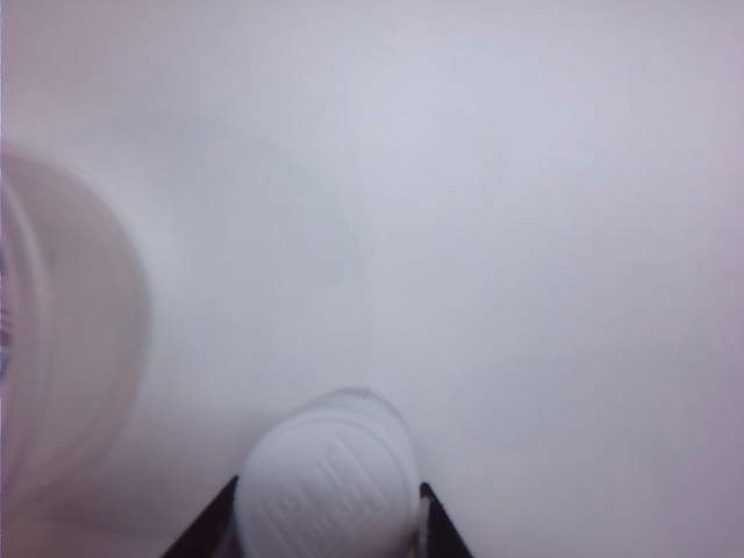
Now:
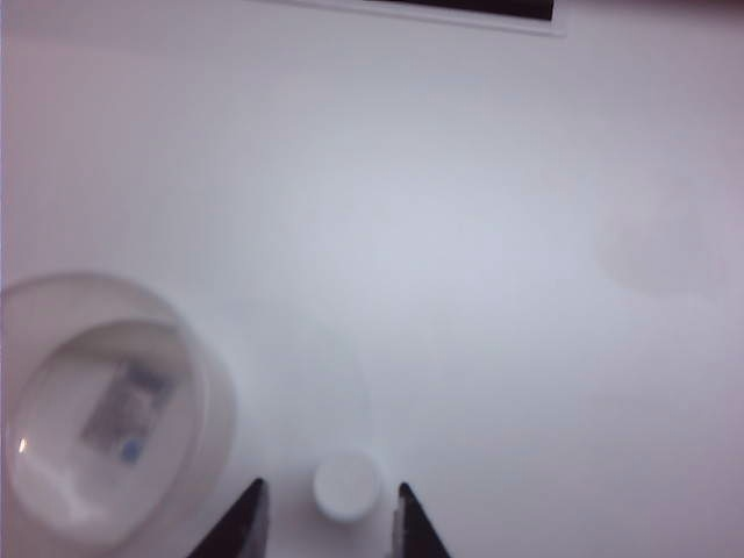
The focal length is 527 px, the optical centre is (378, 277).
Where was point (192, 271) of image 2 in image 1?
[53, 64]
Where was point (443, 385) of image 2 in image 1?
[484, 252]
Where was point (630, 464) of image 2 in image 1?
out of view
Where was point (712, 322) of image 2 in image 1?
out of view
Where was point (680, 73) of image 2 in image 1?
out of view
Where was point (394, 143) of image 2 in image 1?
out of view
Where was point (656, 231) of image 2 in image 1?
out of view
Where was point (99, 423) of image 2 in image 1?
out of view
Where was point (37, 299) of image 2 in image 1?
out of view
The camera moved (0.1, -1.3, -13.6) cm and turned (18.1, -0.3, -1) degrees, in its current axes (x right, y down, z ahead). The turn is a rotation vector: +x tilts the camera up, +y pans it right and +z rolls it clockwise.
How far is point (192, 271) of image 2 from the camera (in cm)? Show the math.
In image 1: (53, 64)
Lens distortion: small
With the camera's turn undone = (53, 64) rotated by (-18.1, 0.3, 1) degrees = (82, 236)
Disparity in x = 82 - 192 = -110 px
Pixels from centre = 82 - 378 = -296 px
Depth = (focal length * move right - pixels from centre * move ahead) / disparity = (527 * 0.1 - (-296) * (-13.6)) / (-110) = (52.7 - 4025.6) / (-110) = -3972.9 / (-110) = 36.1 cm
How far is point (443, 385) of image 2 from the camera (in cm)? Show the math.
In image 1: (484, 252)
Lens distortion: small
With the camera's turn undone = (484, 252) rotated by (-18.1, 0.3, 1) degrees = (490, 424)
Disparity in x = 490 - 443 = 47 px
Pixels from centre = 490 - 378 = 112 px
Depth = (focal length * move right - pixels from centre * move ahead) / disparity = (527 * 0.1 - 112 * (-13.6)) / 47 = (52.7 - (-1523.2)) / 47 = 1575.9 / 47 = 33.5 cm
